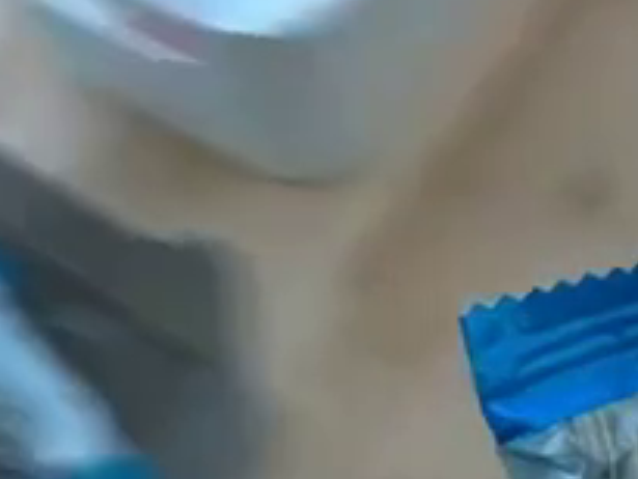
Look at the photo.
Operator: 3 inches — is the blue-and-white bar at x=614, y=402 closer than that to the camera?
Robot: No
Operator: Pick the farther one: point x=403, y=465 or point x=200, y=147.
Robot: Point x=200, y=147 lies farther out.
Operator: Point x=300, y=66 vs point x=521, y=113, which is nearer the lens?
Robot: Closer: point x=300, y=66
